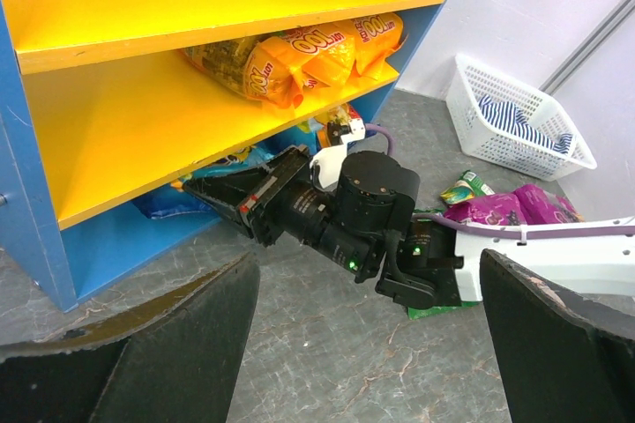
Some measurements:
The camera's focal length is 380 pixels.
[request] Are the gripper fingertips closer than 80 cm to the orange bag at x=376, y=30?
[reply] Yes
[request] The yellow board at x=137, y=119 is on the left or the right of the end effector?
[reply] Left
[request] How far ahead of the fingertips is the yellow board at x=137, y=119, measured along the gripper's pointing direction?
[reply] 7.6 in
